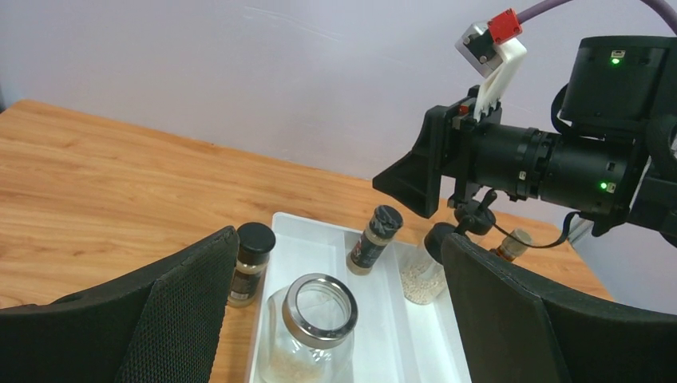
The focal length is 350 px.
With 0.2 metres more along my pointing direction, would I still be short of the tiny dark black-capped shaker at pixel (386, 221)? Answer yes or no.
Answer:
No
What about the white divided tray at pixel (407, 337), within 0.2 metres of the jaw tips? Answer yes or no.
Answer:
No
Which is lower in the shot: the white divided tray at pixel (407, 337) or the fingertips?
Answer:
The white divided tray at pixel (407, 337)
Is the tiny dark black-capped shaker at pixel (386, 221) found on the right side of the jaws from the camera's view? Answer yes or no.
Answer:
Yes
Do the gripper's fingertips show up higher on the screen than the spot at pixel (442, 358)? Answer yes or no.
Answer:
Yes
